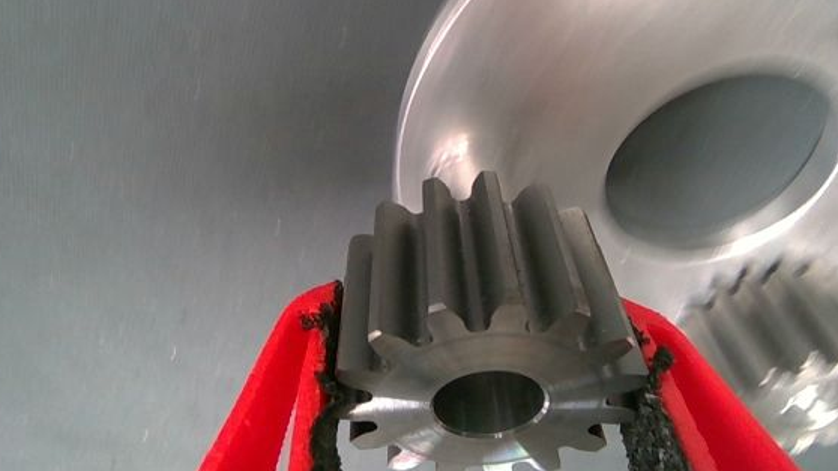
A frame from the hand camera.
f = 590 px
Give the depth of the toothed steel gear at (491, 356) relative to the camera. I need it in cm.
The toothed steel gear at (491, 356) sits about 7.4 centimetres away.

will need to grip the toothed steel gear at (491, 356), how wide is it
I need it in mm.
About 37 millimetres, judging by the image.

